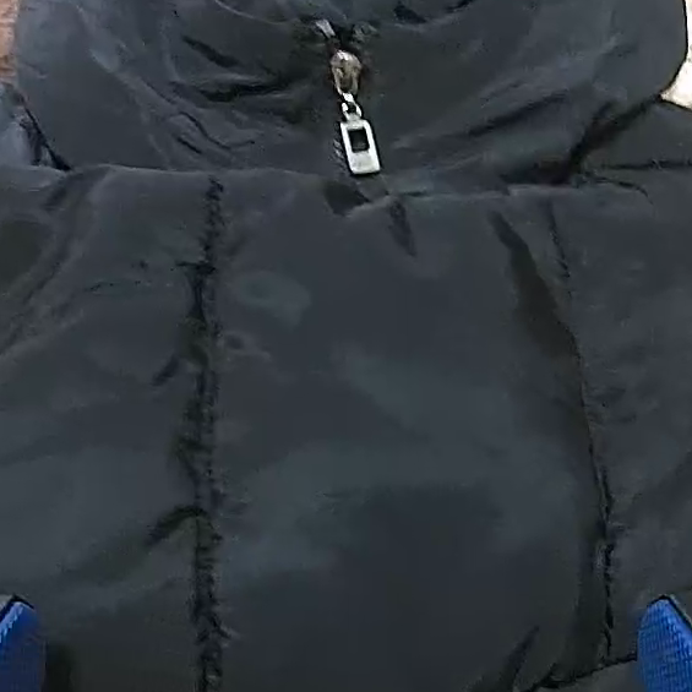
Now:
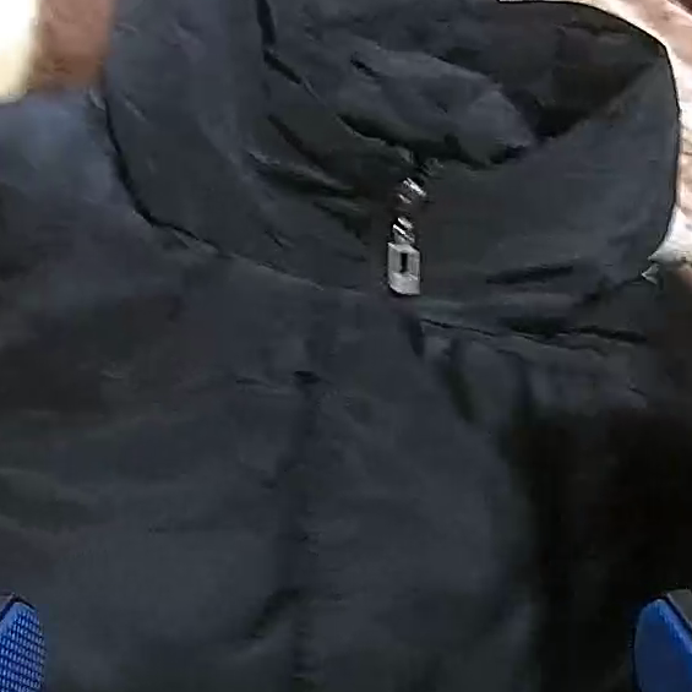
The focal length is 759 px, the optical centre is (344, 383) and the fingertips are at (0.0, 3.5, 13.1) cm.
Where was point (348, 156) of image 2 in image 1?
[265, 48]
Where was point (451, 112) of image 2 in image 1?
out of view
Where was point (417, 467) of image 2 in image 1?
[340, 344]
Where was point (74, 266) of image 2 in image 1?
out of view
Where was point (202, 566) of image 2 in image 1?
[77, 494]
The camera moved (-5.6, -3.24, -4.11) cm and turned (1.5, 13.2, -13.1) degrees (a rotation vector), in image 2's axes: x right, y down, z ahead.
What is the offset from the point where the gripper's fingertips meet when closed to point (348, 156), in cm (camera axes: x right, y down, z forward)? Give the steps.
Match in image 1: (265, 48)
Lens distortion: large, but it has little effect on this depth
Corrected for the turn = (265, 48) rotated by (-1.5, -13.2, 13.1) degrees = (164, 29)
Parallax in x = 164 - 348 = -184 px
Pixels from centre = 164 - 344 = -180 px
Depth = (focal length × move right - pixels from centre × move ahead) / parallax = (759 × (-5.6) - (-180) × (-4.11)) / (-184) = (-4250.4 - 739.8) / (-184) = -4990.2 / (-184) = 27.1 cm
Right of the camera ≈ 0.1 cm
Down from the camera ≈ -8.4 cm
From the fingertips = (right, down, depth) - fingertips = (0.1, -8.4, 27.1) - (0.0, 3.5, 13.1) = (0.1, -11.9, 14.0) cm
Between the fingers? no
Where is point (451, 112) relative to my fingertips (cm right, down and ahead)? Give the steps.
Match in image 1: out of view, so can't triangulate
Depth ≈ 32.2 cm
Right of the camera ≈ 4.8 cm
Down from the camera ≈ -12.1 cm
From the fingertips = (right, down, depth) - fingertips = (4.8, -12.1, 32.2) - (0.0, 3.5, 13.1) = (4.8, -15.6, 19.1) cm
Between the fingers? no
